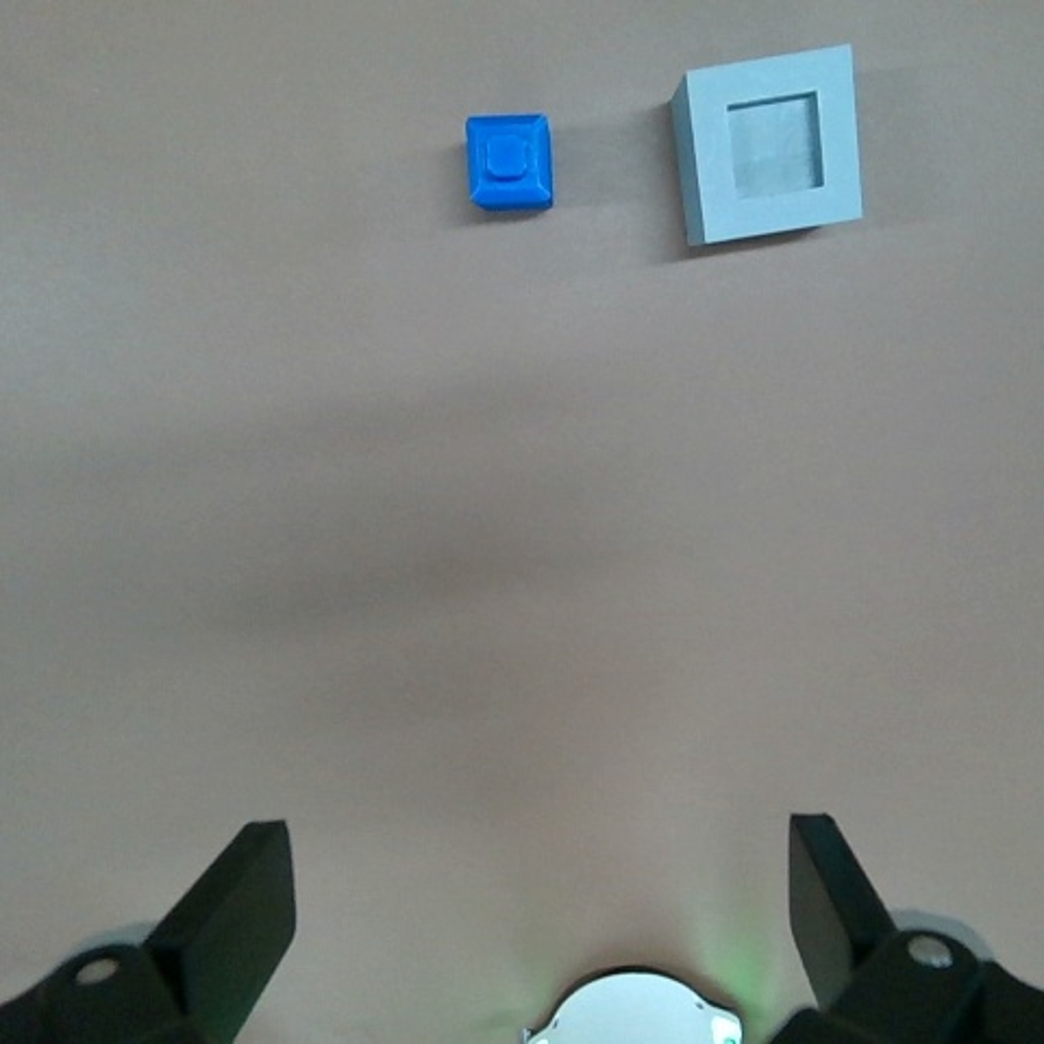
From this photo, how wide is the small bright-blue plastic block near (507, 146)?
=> Approx. 4.7 cm
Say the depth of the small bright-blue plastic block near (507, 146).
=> Approx. 46.6 cm
